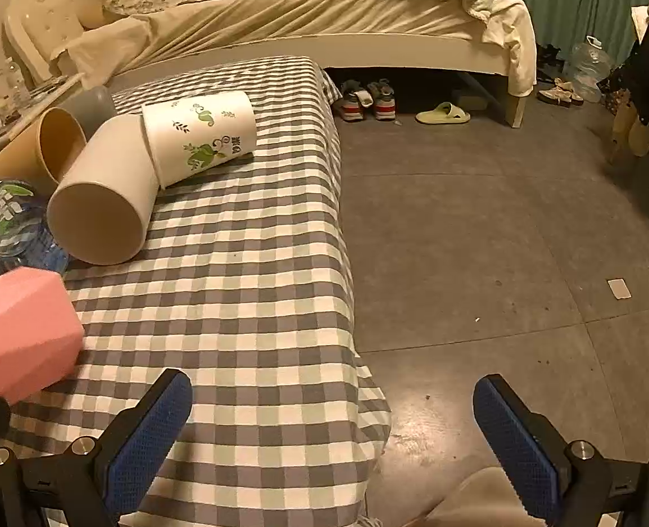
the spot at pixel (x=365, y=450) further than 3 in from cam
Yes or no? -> yes
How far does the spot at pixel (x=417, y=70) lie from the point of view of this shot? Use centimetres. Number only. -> 142.9
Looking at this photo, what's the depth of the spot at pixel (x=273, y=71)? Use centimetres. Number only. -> 41.4
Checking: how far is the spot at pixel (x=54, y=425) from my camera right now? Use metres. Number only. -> 0.133
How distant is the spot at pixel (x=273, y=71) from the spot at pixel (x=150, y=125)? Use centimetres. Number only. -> 27.0
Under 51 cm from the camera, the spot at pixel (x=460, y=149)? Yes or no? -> no
